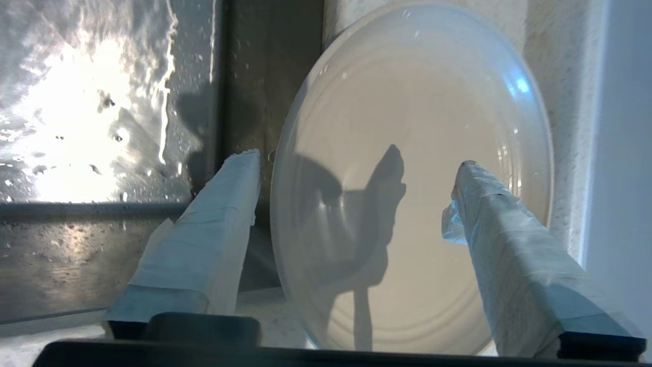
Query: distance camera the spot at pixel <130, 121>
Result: 307 millimetres
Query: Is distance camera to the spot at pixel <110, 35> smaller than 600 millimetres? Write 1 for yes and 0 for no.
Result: 1
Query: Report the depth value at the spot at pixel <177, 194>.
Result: 324 millimetres
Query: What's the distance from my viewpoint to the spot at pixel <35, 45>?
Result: 269 millimetres
